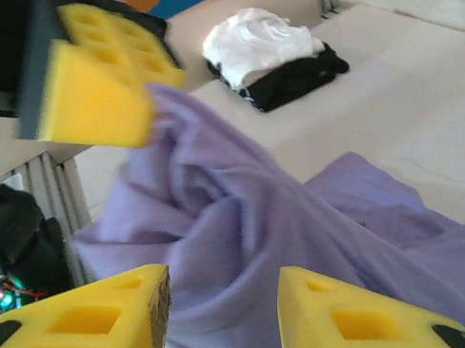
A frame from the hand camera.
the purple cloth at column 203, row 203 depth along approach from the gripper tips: 1.5 inches
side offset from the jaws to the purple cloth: left by 0.3 inches
